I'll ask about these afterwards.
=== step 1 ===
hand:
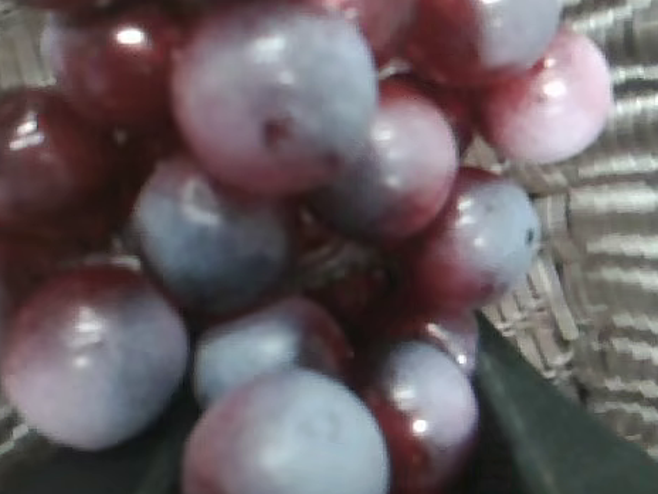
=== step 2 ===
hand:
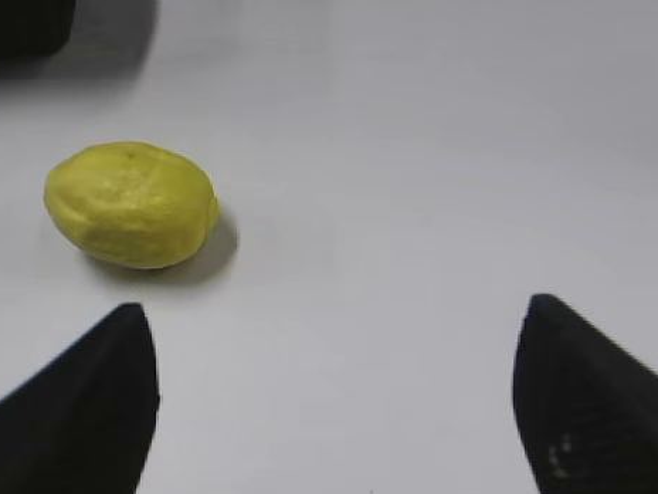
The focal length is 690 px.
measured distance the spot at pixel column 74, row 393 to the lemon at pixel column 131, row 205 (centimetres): 25.9
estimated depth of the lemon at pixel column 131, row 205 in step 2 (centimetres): 33.9
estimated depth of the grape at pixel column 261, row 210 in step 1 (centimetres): 8.3
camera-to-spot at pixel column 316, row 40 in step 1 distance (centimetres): 7.2
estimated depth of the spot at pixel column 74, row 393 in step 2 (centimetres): 9.0
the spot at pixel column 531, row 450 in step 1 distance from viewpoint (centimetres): 8.6
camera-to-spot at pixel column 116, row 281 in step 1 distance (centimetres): 8.2
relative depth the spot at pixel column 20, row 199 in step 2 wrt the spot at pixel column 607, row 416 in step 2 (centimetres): 32.9
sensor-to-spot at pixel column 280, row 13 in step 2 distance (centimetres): 51.0
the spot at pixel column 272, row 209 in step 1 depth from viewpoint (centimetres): 8.4
